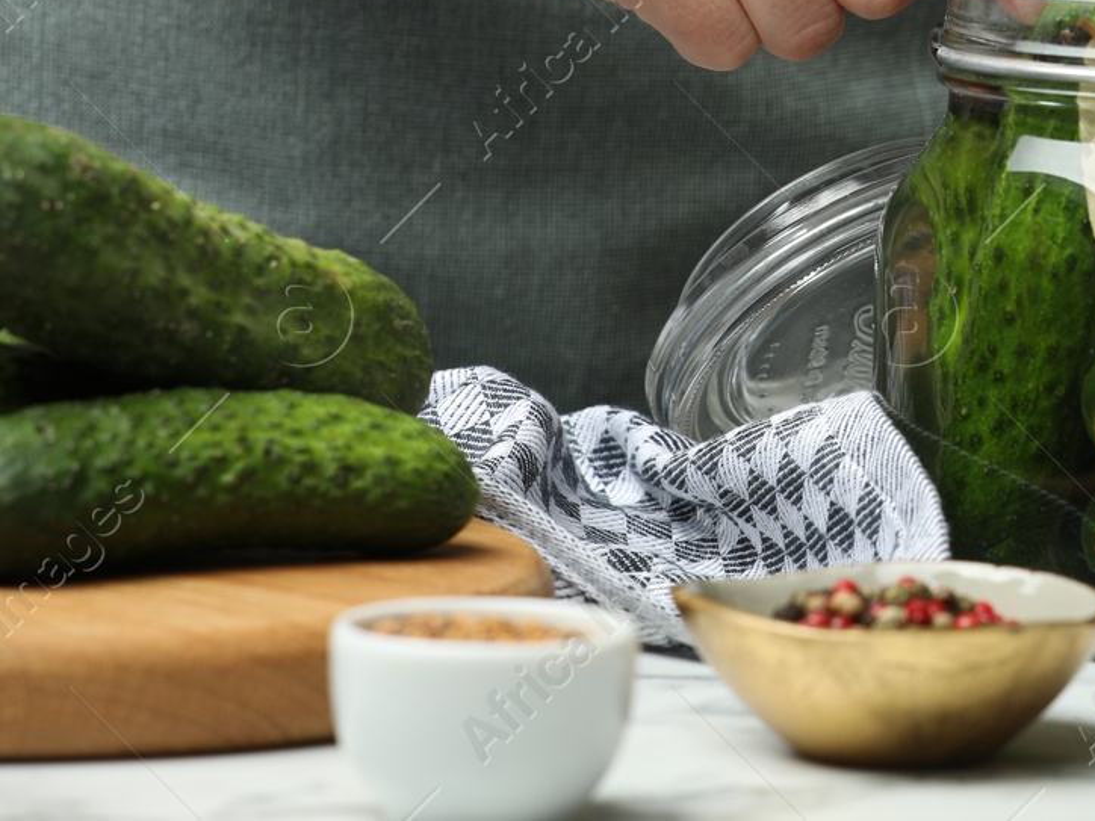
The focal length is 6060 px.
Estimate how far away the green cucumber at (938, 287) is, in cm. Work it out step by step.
Edges: (968, 100), (902, 427)
Real span: about 7.1 cm
Apparent span = sqrt((968 - 902)^2 + (427 - 100)^2) = 334 px
Distance = focal length * real span / apparent span = 6060 * 7.1 / 334 = 128.8 cm
